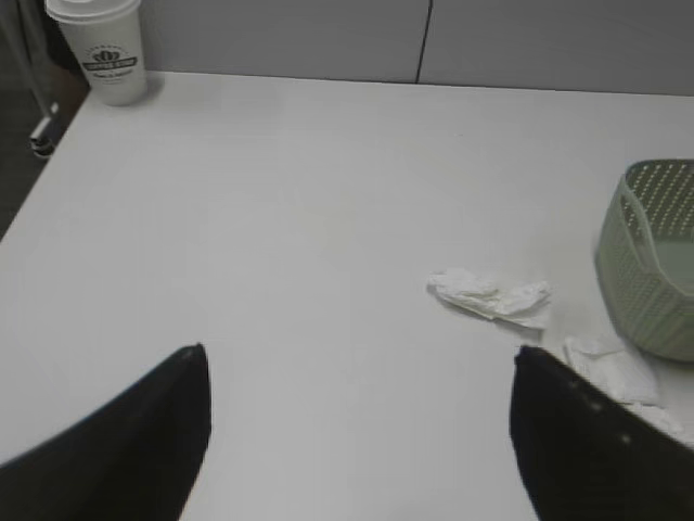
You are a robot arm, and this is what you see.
Find the distance between the pale green basket seen at (644, 261) and the camera. Answer in a sentence. It's 0.40 meters away.
am i left of the pale green basket seen at (644, 261) yes
